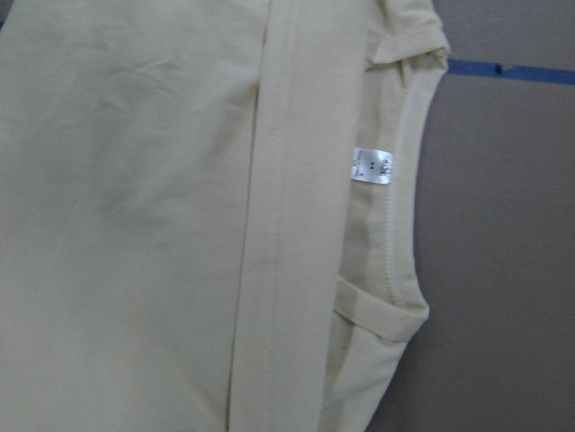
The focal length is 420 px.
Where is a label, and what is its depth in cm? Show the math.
Pixel: (372, 164)
Endpoints: (353, 163), (391, 168)
Apparent span = sqrt((391 - 353)^2 + (168 - 163)^2) = 38 px
Actual span ≈ 2.3 cm
Distance = focal length * actual span / apparent span = 420 * 2.3 / 38 = 25.4 cm
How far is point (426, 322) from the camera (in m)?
0.236
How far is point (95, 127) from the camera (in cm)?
25.9
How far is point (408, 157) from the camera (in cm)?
25.4
